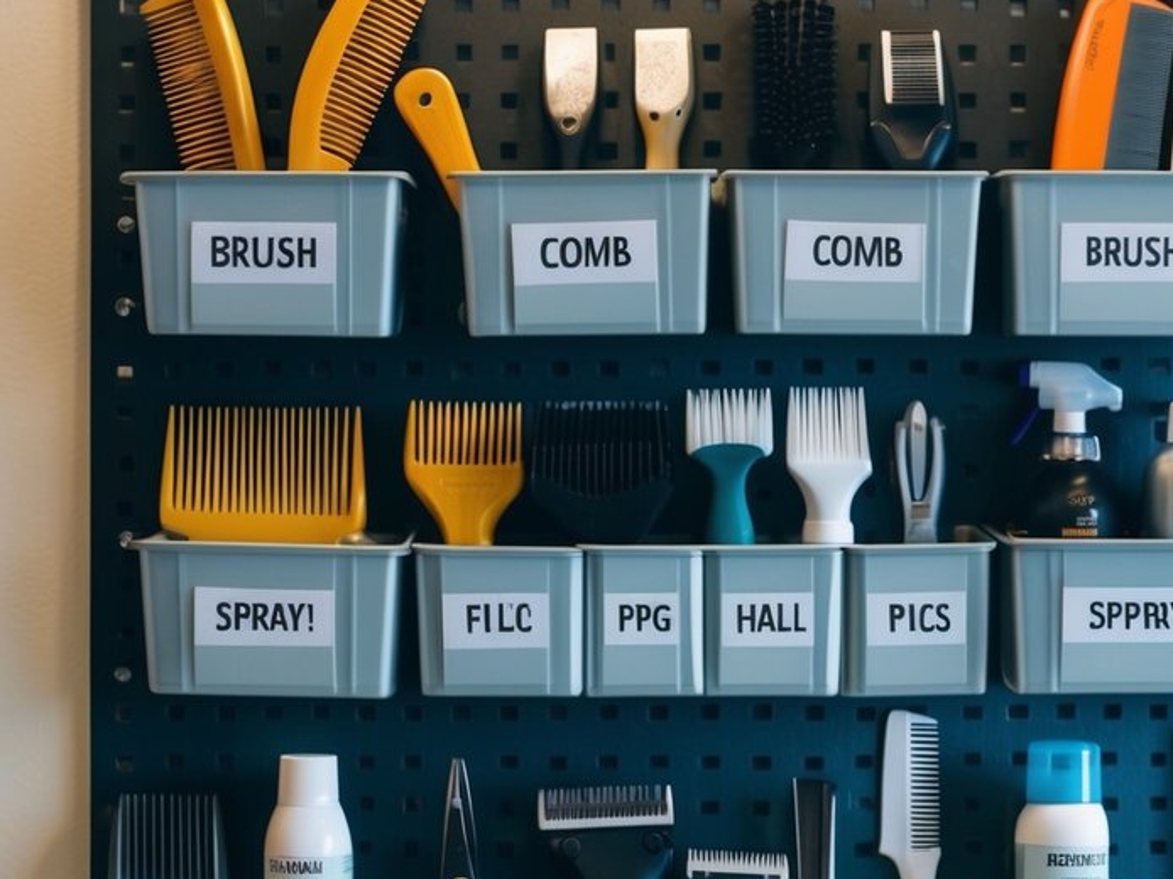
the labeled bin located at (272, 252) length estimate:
12 cm.
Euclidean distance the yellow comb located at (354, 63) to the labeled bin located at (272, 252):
11 cm.
